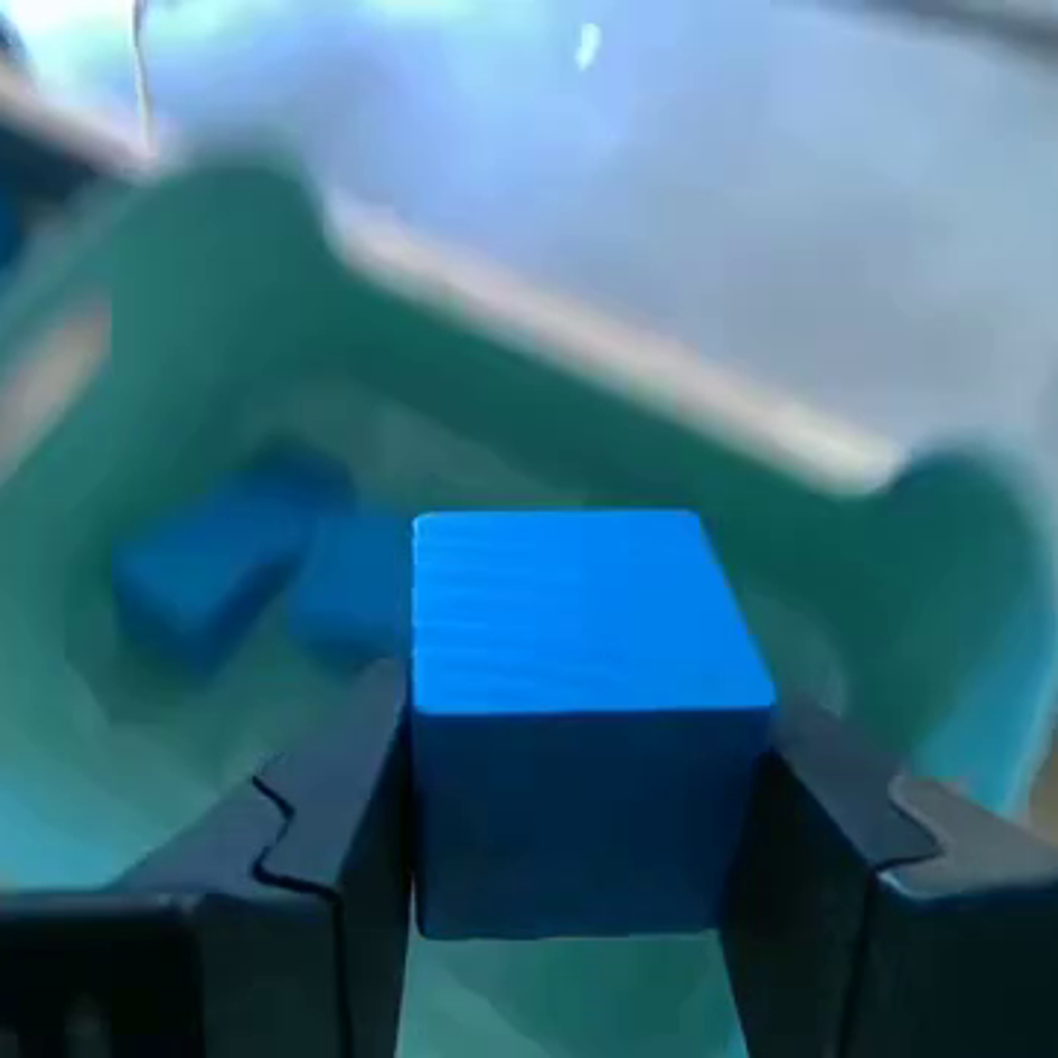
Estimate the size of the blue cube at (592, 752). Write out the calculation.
Physical size ~ 4.2 cm
Edge pixels: (592, 512), (592, 936)
Size in pixels = 936 - 512 = 424 px
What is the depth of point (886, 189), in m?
0.872
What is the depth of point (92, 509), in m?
0.240
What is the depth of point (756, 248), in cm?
84.6
